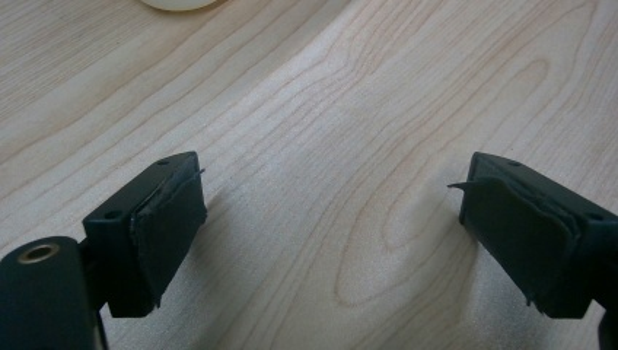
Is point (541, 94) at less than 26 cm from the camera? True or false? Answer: True.
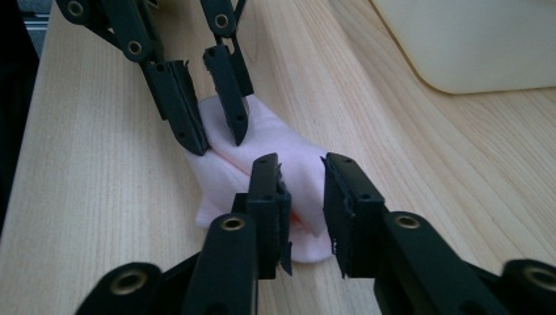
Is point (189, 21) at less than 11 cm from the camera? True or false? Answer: False.
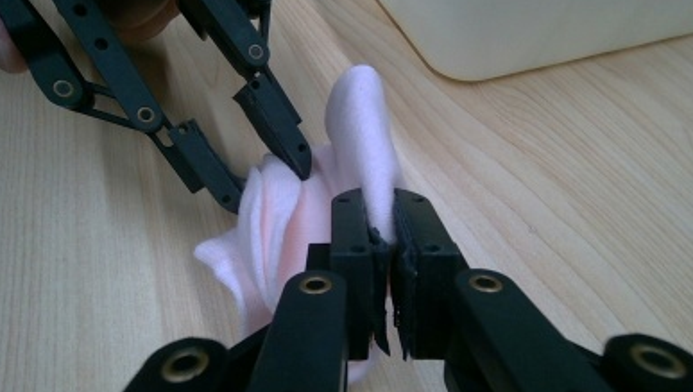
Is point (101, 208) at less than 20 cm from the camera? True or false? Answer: True.
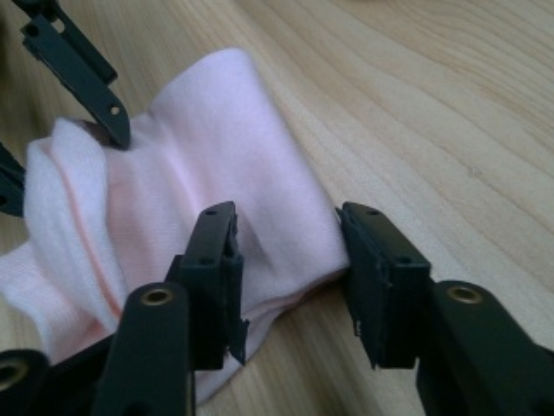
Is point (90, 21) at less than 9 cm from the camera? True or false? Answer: False.
